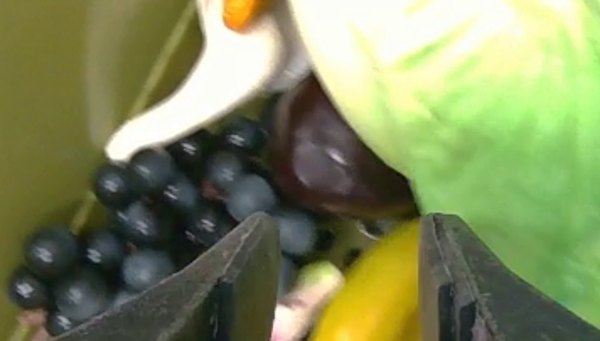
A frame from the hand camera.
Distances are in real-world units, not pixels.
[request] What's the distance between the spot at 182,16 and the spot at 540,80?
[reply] Around 15.9 cm
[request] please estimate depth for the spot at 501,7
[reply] Around 17.7 cm
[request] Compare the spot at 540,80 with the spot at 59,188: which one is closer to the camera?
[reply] The spot at 540,80
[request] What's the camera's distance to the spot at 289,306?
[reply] Around 27.0 cm
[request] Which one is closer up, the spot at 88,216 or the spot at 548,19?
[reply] The spot at 548,19
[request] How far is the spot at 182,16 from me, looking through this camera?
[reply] Around 29.0 cm
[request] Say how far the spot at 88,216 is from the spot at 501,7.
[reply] Around 18.3 cm
